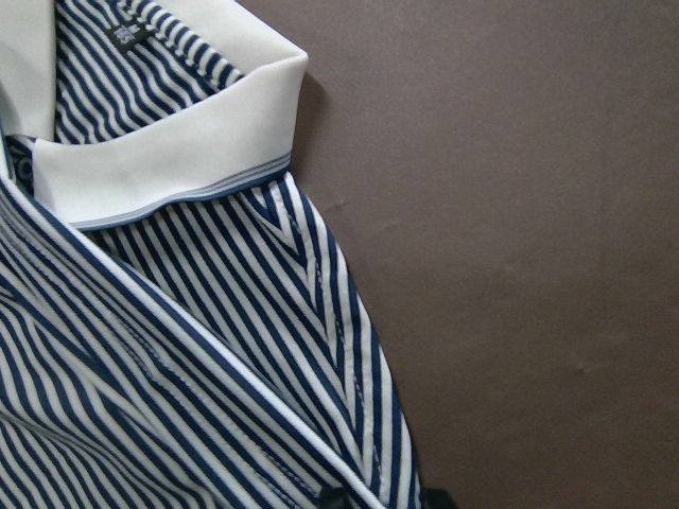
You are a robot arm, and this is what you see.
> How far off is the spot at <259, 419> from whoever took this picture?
16.1 cm
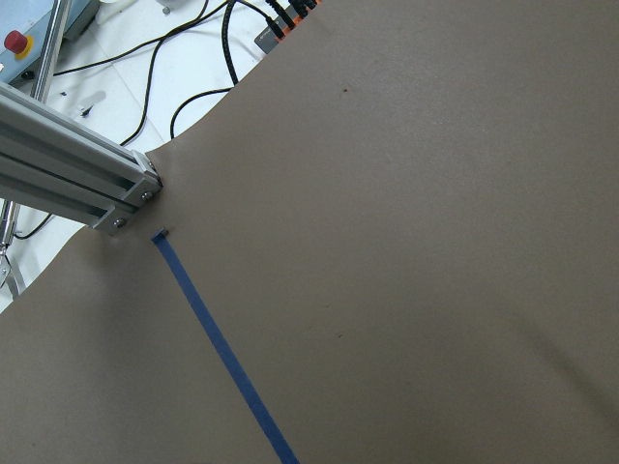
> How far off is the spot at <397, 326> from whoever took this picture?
27.8 cm
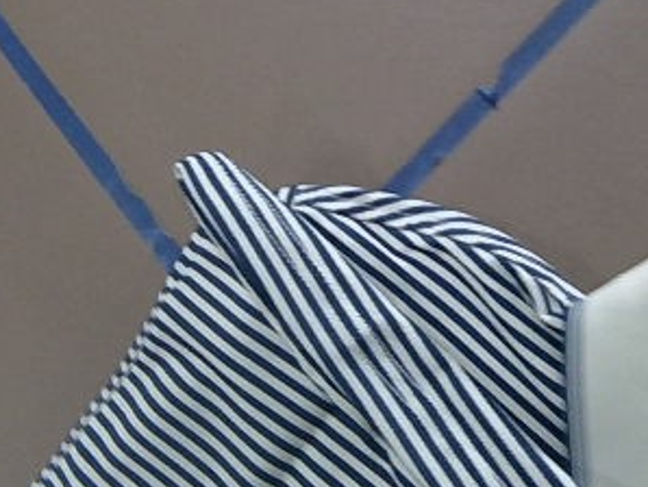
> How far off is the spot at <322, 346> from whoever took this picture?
32.5 cm
